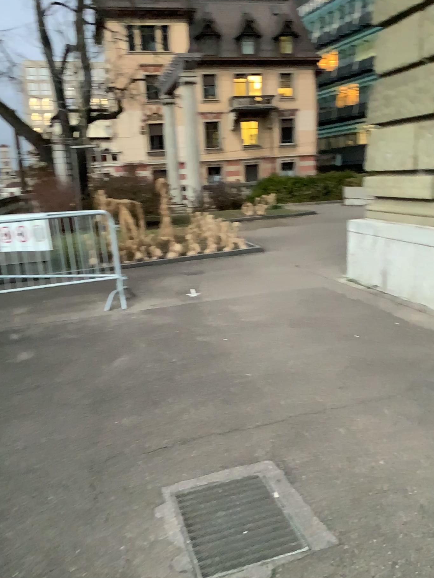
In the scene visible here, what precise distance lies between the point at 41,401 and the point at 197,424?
1208 millimetres

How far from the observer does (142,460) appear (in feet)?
8.73

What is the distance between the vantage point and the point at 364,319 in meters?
4.59

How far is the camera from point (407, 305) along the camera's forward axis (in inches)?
192

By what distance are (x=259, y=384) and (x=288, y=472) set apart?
1065 millimetres

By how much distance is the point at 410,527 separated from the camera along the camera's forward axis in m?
2.02

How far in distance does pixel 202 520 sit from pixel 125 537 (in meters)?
0.32

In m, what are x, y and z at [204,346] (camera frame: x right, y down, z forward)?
(-0.11, 0.49, 4.33)

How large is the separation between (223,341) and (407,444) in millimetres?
2059

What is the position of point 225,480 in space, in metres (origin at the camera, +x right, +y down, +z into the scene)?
(0.04, 0.91, 2.43)

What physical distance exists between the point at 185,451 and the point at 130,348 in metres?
1.84

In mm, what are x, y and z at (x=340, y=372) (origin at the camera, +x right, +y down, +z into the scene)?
(859, 581, 3530)

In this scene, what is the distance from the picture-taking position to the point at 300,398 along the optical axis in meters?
3.20

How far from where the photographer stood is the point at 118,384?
12.1ft

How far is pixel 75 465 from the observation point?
106 inches

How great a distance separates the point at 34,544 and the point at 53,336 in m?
2.98

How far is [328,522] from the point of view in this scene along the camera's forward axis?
6.85 ft

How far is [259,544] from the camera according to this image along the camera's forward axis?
6.62 ft
